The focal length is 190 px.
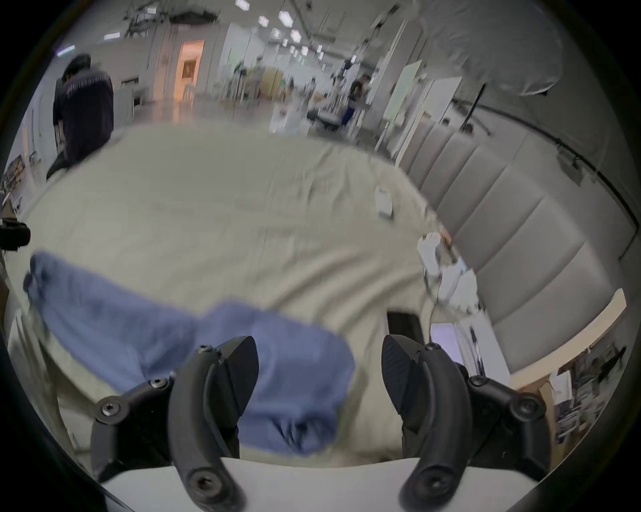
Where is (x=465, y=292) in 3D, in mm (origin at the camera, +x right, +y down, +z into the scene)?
(345, 87, 362)

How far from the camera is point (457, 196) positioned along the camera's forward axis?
1.777 ft

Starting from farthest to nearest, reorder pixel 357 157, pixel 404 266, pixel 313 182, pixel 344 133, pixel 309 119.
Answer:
1. pixel 344 133
2. pixel 309 119
3. pixel 357 157
4. pixel 313 182
5. pixel 404 266

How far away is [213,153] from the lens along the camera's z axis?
0.50 m

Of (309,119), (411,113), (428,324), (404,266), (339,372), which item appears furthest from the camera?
(309,119)

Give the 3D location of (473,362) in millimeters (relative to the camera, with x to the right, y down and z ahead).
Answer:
(319, 223, 270)

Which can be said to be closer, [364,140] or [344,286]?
[344,286]

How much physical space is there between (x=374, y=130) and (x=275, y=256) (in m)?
5.46

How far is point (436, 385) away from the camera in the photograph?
0.05 meters

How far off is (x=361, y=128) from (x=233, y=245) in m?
5.49

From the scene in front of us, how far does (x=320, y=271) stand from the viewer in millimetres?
324

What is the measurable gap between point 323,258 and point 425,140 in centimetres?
84.5

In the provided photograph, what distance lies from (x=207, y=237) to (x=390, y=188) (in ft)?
2.14

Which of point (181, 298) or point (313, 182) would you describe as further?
point (313, 182)

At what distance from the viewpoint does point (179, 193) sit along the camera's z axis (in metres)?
0.34

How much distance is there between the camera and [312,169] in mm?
580

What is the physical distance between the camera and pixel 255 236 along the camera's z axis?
0.33m

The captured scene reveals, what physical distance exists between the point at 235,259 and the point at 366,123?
5.45 m

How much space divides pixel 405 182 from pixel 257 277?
0.81 m

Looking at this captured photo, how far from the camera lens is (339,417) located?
0.18 meters

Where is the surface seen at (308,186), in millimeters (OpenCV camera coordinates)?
(-33, -193, 500)

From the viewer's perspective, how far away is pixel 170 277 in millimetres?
227
